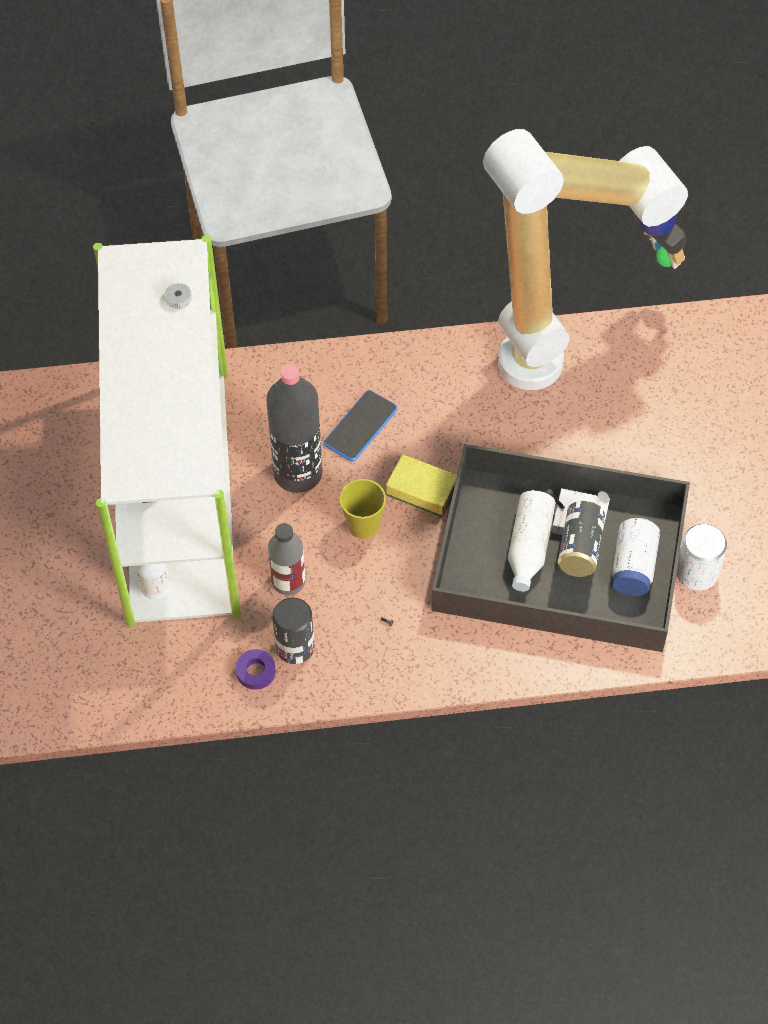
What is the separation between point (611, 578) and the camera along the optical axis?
11.212ft

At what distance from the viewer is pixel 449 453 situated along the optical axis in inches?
139.98

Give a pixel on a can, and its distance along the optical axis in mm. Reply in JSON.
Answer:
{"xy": [581, 538], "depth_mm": 3341}

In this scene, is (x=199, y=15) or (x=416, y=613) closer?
(x=416, y=613)

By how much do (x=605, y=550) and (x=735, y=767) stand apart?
1.019 metres

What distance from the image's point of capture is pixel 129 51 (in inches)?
210.80

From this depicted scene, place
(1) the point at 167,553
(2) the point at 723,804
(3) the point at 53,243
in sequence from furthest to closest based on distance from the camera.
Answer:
(3) the point at 53,243, (2) the point at 723,804, (1) the point at 167,553

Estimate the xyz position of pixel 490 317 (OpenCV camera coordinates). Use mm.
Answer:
(264, -482, 4886)

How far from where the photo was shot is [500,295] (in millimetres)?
4921

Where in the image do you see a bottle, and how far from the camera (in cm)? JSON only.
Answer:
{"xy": [154, 580], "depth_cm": 333.9}

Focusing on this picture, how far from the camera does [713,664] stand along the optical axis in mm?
3334

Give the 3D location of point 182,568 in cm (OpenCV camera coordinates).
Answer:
(-35.0, 9.8, 342.6)

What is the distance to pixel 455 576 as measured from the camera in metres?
3.421

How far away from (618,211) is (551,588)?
190.7 centimetres

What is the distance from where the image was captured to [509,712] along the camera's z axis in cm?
433.1

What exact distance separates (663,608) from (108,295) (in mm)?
1079

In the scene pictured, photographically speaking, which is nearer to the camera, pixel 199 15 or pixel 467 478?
pixel 467 478

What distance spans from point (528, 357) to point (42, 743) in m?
1.088

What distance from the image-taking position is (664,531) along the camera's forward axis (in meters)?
3.466
